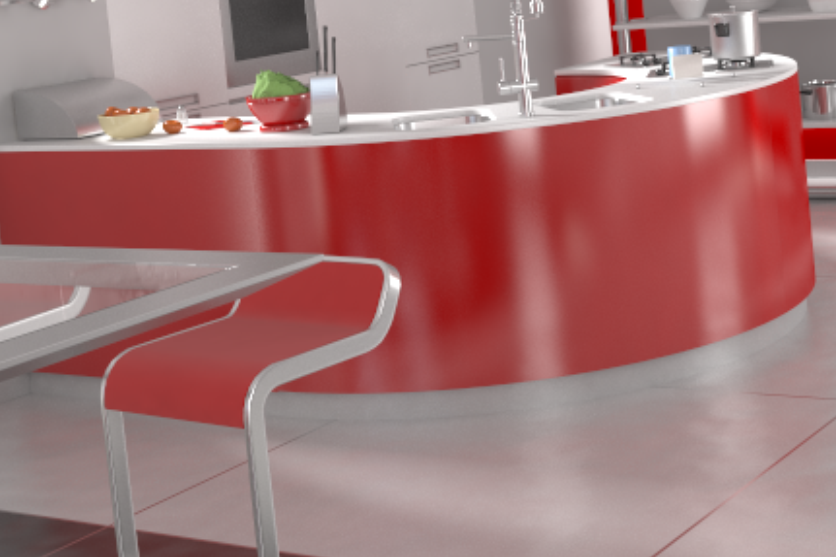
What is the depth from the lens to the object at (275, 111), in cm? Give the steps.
Edges: (249, 111), (310, 106)
Physical size across the view ≈ 20.0 cm
Size in pixels = √((310 − 249)² + (111 − 106)²) = 61 px
Focal length ≈ 1720 px
Depth = focal length × physical size / size in pixels = 1720 × 20.0 / 61 = 563.9 cm
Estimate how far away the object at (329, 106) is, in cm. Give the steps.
Edges: (327, 72), (327, 133)
Physical size across the view ≈ 19.3 cm
Size in pixels = 133 − 72 = 61 px
Depth = focal length × physical size / size in pixels = 1720 × 19.3 / 61 = 544.2 cm
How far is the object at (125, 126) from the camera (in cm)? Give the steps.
Edges: (98, 120), (159, 121)
Physical size across the view ≈ 20.7 cm
Size in pixels = √((159 − 98)² + (121 − 120)²) = 61 px
Depth = focal length × physical size / size in pixels = 1720 × 20.7 / 61 = 583.7 cm
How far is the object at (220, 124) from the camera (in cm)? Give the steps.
Edges: (184, 124), (248, 124)
Physical size across the view ≈ 22.1 cm
Size in pixels = 248 − 184 = 64 px
Depth = focal length × physical size / size in pixels = 1720 × 22.1 / 64 = 593.9 cm
